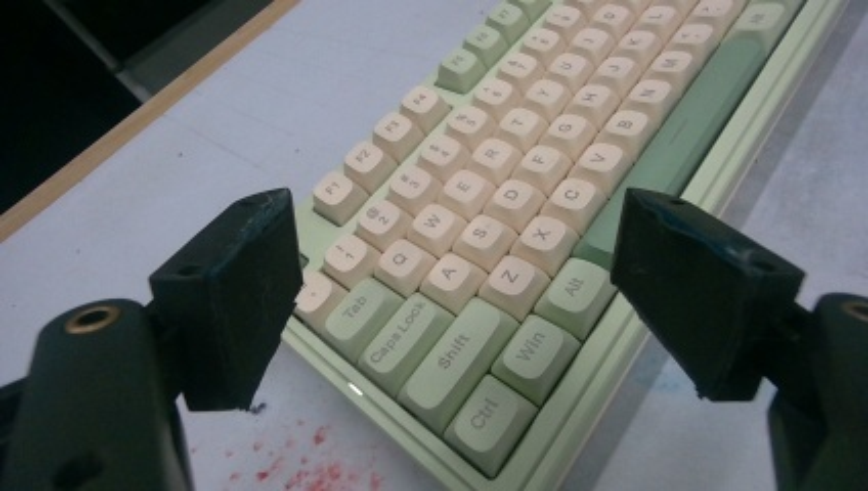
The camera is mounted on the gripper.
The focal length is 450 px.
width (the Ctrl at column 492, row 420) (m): 0.016
